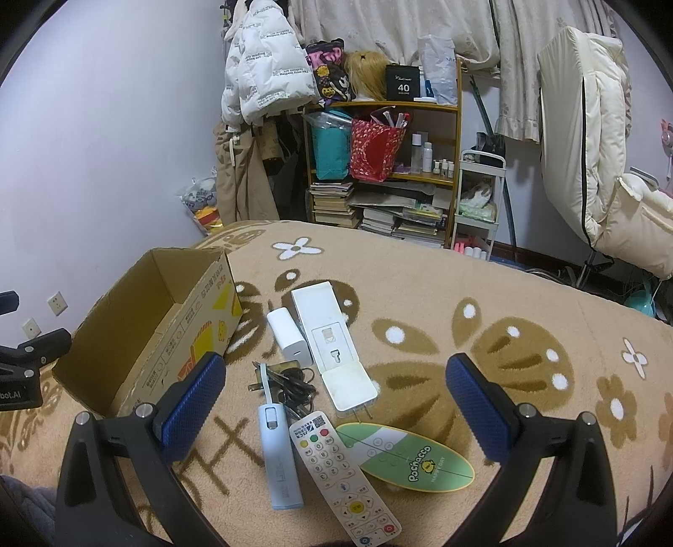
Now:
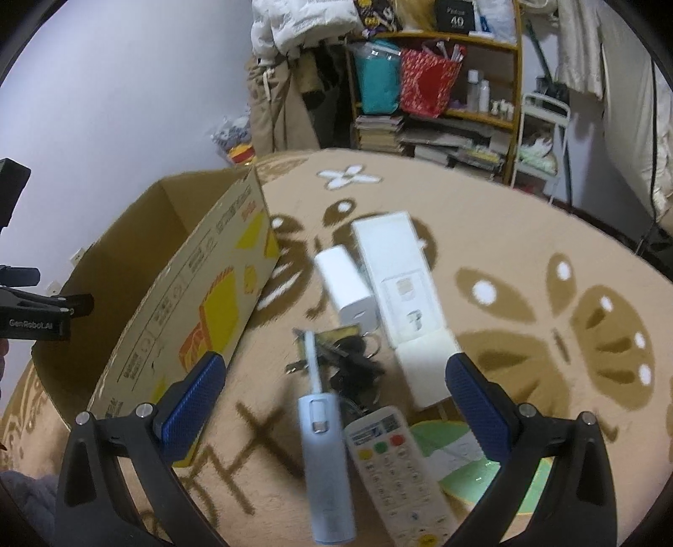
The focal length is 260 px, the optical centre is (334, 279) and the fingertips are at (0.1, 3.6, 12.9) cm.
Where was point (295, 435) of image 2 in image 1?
[257, 435]
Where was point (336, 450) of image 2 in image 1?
[284, 440]
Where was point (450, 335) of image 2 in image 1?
[361, 366]
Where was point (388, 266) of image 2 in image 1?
[316, 320]
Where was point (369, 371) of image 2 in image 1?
[304, 389]
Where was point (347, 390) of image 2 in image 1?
[290, 403]
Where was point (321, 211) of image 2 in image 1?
[273, 279]
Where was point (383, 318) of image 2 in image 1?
[313, 355]
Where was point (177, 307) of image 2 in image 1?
[178, 345]
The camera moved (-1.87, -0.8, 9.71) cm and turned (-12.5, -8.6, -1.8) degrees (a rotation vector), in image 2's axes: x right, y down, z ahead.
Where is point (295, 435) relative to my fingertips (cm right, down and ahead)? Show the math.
In image 1: (257, 435)
Lens distortion: too large to triangulate
Estimated depth ≈ 16.0 cm
Right of the camera ≈ -2.8 cm
Down from the camera ≈ 11.1 cm
Offset = (right, down, depth) − fingertips = (-2.8, 11.1, 16.0) − (0.1, 3.6, 12.9) = (-2.9, 7.5, 3.1) cm
Would closing now pinch that exact spot? no
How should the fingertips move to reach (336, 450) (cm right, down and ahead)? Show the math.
In image 1: (284, 440)
Lens distortion: noticeable, but triangulation still works here
Without the rotation = (284, 440) rotated by (12.5, 8.6, 1.8) degrees = (323, 367)
Disparity in y = 367 − 450 = -83 px
Pixels from centre = 367 − 279 = 88 px
Depth = (focal length × move down − pixels from centre × move ahead) / disparity = (260 × (-0.8) − 88 × 9.71) / (-83) = (-208 − 854.48) / (-83) = -1062.48 / (-83) = 12.8 cm
Right of the camera ≈ 0.1 cm
Down from the camera ≈ 10.0 cm
Offset = (right, down, depth) − fingertips = (0.1, 10.0, 12.8) − (0.1, 3.6, 12.9) = (0.0, 6.4, -0.1) cm
Would closing now pinch that exact spot? no
